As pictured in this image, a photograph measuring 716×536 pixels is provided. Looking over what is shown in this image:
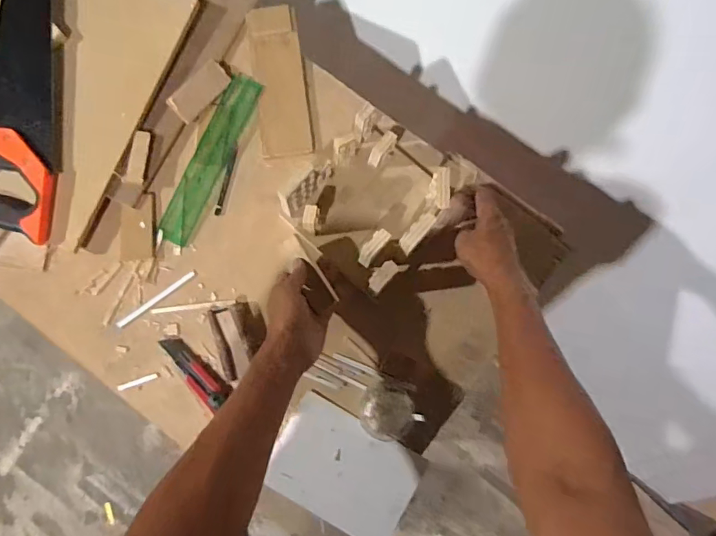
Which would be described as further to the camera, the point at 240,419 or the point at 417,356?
the point at 417,356

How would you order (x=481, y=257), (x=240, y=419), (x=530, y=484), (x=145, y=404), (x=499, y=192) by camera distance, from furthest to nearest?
(x=499, y=192) > (x=145, y=404) > (x=481, y=257) > (x=240, y=419) > (x=530, y=484)

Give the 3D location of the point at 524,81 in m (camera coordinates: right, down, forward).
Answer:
(0.324, -0.365, 0.979)

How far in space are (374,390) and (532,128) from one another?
26.54 inches

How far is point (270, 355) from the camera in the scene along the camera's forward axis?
20.14 inches

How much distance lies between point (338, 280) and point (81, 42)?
1.601 feet

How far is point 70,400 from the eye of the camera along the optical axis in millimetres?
1429

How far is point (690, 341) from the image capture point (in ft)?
4.254

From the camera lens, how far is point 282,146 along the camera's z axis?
0.691 m

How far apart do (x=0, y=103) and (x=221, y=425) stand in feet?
1.771

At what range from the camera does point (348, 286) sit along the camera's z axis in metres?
0.681

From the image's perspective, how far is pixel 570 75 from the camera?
92.9cm

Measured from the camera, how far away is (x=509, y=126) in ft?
3.452

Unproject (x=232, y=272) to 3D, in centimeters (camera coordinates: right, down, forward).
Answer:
(-17.4, 0.7, 66.8)

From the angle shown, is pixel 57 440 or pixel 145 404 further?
pixel 57 440

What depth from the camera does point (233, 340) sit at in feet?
2.122

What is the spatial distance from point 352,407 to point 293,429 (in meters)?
0.084

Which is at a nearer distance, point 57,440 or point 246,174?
point 246,174

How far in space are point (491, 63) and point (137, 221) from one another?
29.05 inches

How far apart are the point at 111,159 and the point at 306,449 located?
18.59 inches

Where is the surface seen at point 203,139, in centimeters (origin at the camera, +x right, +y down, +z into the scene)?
(-22.2, -18.4, 68.9)

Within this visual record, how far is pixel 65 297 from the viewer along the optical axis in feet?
2.131

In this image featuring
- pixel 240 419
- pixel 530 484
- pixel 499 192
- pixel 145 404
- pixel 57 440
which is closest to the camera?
pixel 530 484
